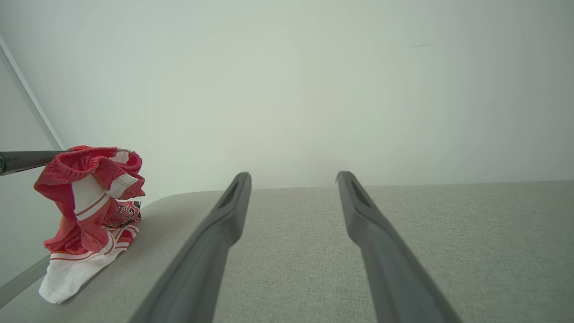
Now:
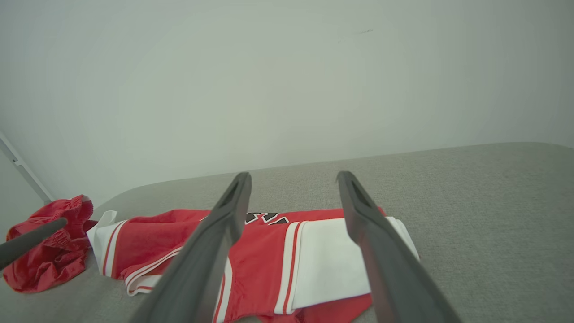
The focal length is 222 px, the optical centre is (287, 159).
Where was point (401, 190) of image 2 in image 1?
[473, 237]
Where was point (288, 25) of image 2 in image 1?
[337, 38]
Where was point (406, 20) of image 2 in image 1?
[475, 34]
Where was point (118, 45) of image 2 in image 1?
[164, 55]
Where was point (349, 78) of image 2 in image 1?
[402, 95]
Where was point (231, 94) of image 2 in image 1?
[271, 107]
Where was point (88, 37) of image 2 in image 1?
[136, 47]
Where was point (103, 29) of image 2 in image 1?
[151, 39]
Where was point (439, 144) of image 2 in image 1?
[504, 175]
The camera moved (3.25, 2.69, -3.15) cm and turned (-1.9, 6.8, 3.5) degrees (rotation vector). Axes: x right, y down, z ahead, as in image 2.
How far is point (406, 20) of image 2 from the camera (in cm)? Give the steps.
Match in image 1: (475, 34)
Lens distortion: too large to triangulate
Estimated depth ≈ 43.4 cm
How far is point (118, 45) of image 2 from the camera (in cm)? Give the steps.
Match in image 1: (164, 55)
Lens distortion: small
Without the rotation = (164, 55) rotated by (1.9, -6.8, -3.5) degrees = (117, 46)
Parallax in x = 117 - 118 = -1 px, too small to triangulate
Estimated depth ≈ 60.6 cm
